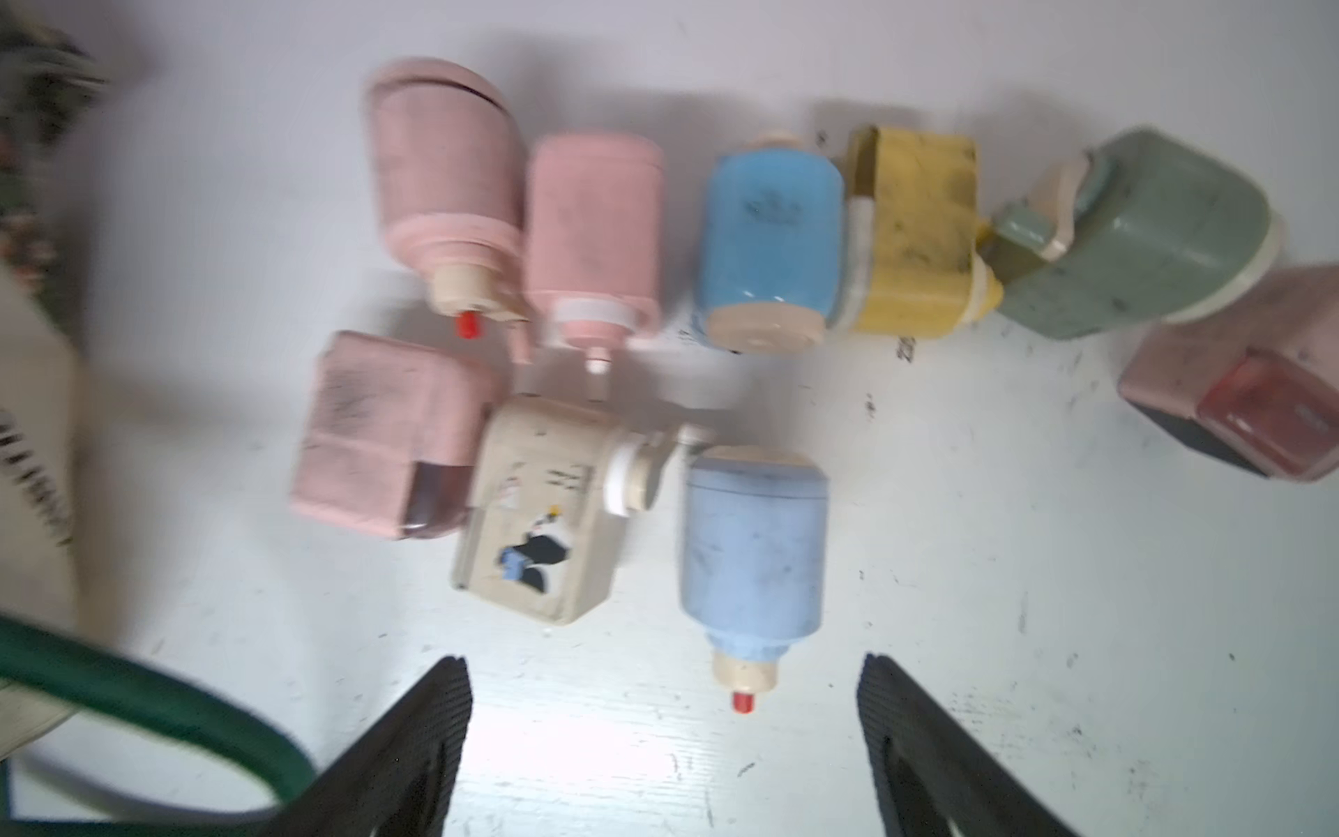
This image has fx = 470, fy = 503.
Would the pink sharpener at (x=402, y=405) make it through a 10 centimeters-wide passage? yep
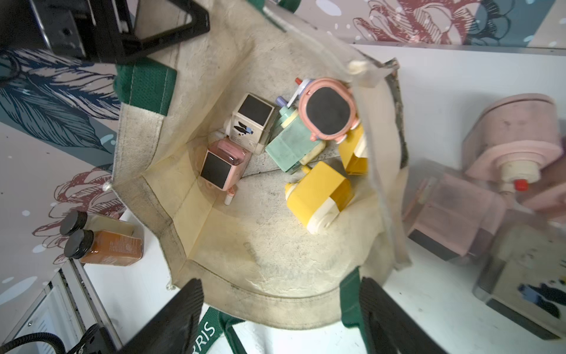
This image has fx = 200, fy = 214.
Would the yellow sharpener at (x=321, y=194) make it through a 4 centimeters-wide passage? nope
